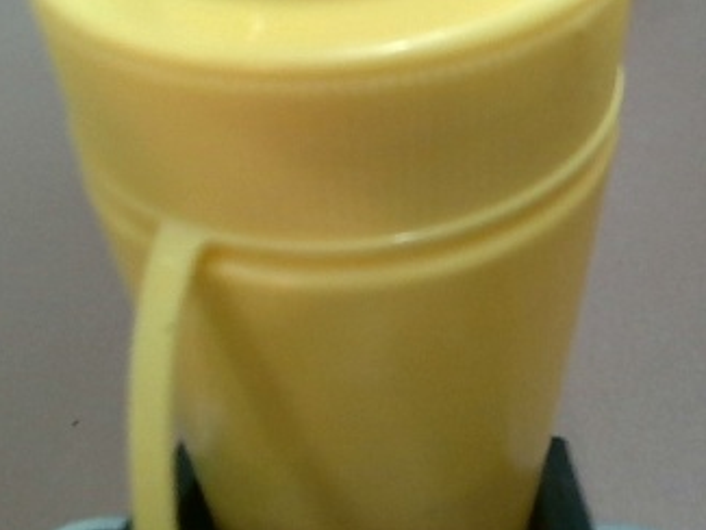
- what is distance of the bottle at pixel [344, 150] to the camera
Measure in inches. Round it. Just the number.
= 3
- what is distance of pixel [142, 242] to the camera
Measure in inches. Round it. Just the number.
= 3
- what is distance of pixel [120, 379] to the camera
Measure in inches. Round it. Just the number.
= 10
- what is distance of pixel [5, 398] to the camera
Measure in inches. Round it. Just the number.
= 10
- what is distance of pixel [631, 520] to the camera
Measure in inches. Round it. Just the number.
= 8
- what is distance of pixel [48, 111] to the camera
Measure in inches. Round it. Just the number.
= 14
- How long would a straight line from pixel [142, 242] to the bottle at pixel [344, 150] be in inches? Round it. Just the number.
= 1
- What depth would a depth sensor at the camera report for pixel [94, 491] in inches? Round it. Just the number.
= 9
